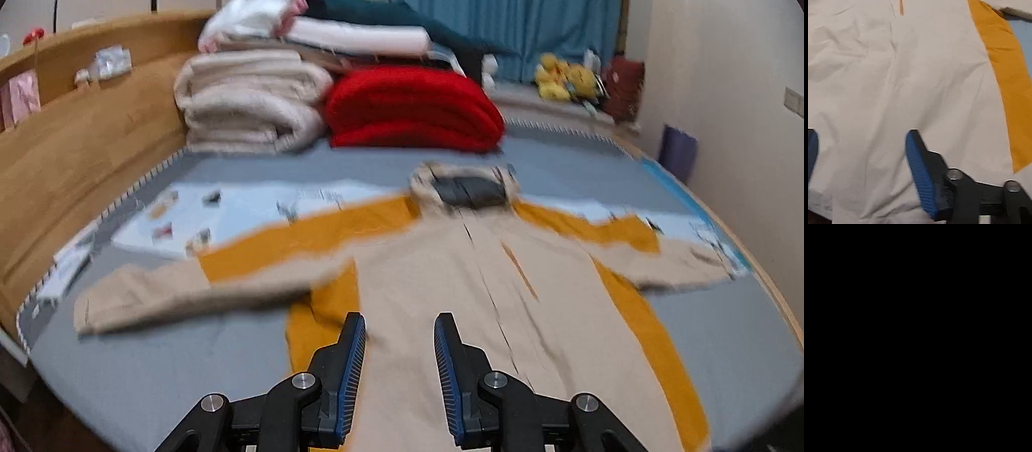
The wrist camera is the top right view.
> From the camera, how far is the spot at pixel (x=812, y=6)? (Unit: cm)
I'd say 43.2 centimeters.
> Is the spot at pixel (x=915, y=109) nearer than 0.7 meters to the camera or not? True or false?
true
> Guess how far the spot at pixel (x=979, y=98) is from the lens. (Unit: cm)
I'd say 31.4 centimeters.
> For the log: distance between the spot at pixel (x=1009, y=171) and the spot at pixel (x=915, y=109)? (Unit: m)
Approximately 0.159 meters.
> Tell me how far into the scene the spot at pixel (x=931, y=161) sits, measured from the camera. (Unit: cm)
The depth is 9.9 centimeters.
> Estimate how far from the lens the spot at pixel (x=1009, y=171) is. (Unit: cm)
26.4 centimeters or so.
